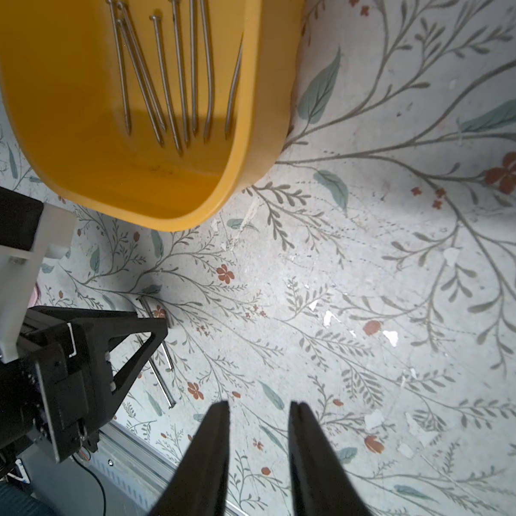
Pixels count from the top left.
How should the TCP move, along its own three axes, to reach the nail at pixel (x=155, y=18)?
Left: 65 mm, up: 127 mm, forward: 147 mm.

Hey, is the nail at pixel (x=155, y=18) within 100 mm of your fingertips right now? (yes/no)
No.

